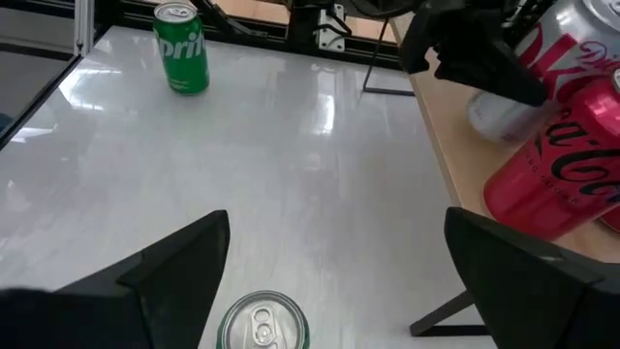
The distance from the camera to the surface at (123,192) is 0.398 metres.
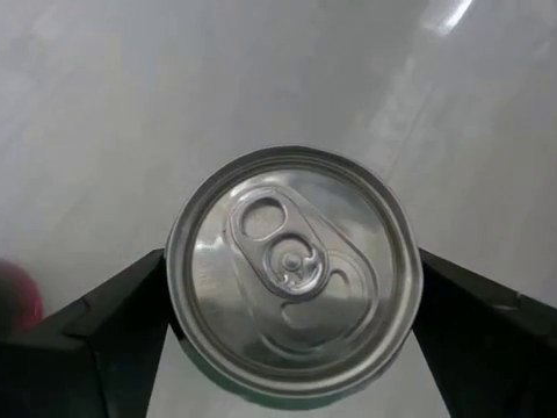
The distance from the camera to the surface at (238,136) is 0.220 metres.
